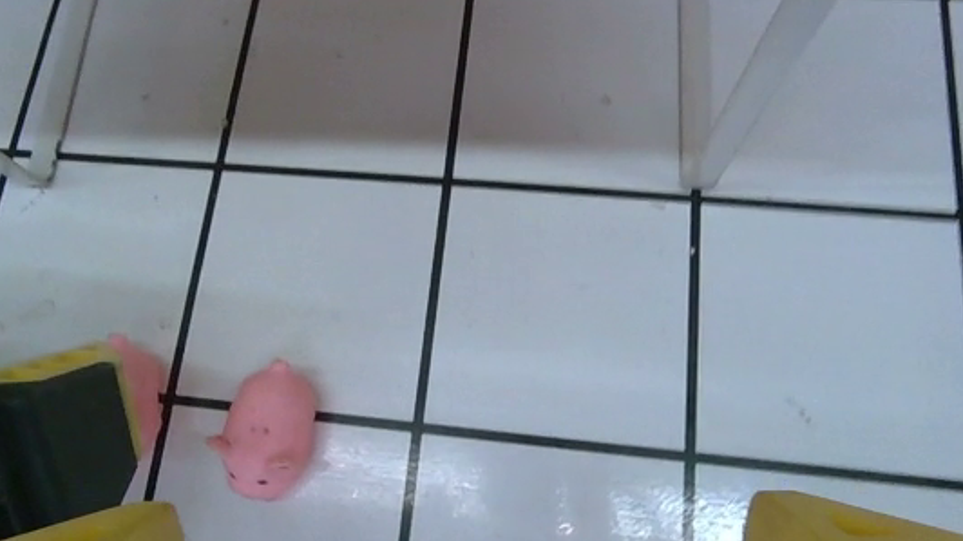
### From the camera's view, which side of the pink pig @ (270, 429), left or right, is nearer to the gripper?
right

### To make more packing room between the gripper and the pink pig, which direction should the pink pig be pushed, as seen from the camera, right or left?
left

